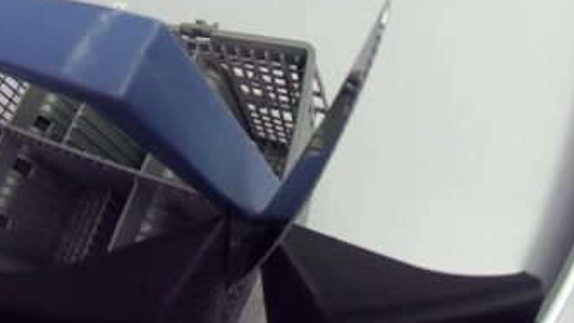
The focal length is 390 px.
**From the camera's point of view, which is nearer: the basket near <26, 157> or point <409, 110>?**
the basket near <26, 157>

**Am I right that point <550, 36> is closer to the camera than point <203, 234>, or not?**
nope

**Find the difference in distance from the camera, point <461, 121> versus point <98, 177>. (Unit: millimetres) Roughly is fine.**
82 mm

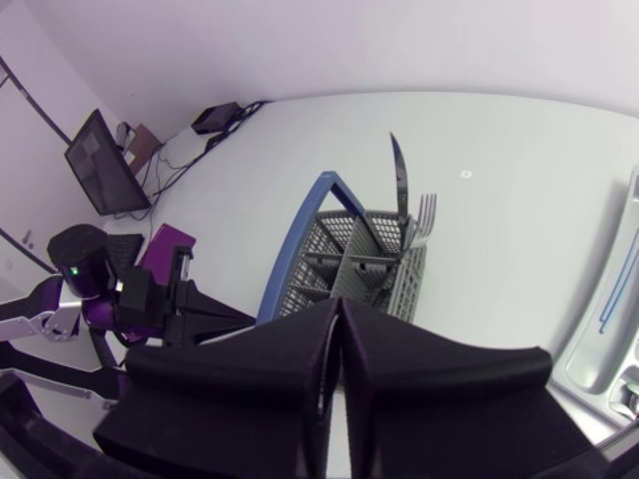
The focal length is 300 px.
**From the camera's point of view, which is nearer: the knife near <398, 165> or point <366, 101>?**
the knife near <398, 165>

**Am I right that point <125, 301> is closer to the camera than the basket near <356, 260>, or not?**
yep

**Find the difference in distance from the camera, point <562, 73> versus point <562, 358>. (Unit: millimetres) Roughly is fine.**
163 mm

